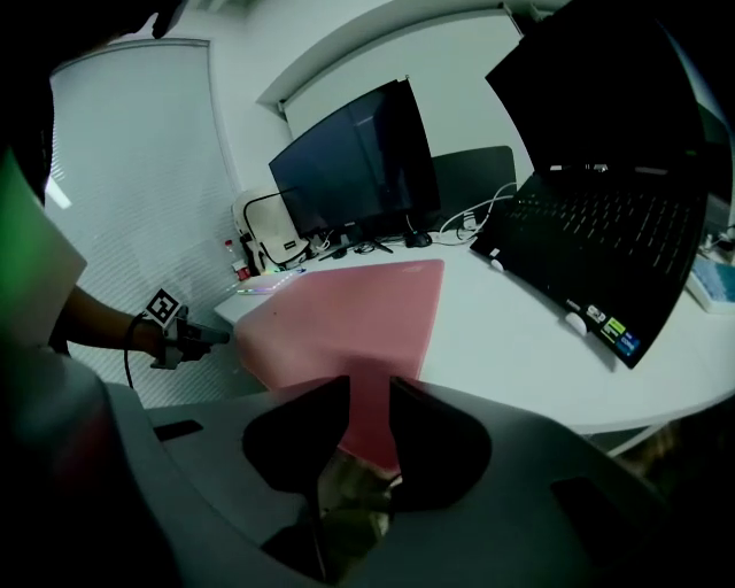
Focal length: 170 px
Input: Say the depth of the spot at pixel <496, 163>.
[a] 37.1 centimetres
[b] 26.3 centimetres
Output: a
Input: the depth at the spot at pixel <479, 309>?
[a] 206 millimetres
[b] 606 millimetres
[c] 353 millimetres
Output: a
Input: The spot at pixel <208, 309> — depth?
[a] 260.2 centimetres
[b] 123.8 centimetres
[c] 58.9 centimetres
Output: c
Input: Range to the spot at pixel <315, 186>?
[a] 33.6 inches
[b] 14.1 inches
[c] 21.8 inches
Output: c
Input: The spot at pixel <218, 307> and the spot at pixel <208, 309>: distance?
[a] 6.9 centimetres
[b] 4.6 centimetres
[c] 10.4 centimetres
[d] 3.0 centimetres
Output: a
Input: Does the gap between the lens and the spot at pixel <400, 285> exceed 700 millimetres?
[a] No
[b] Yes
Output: a
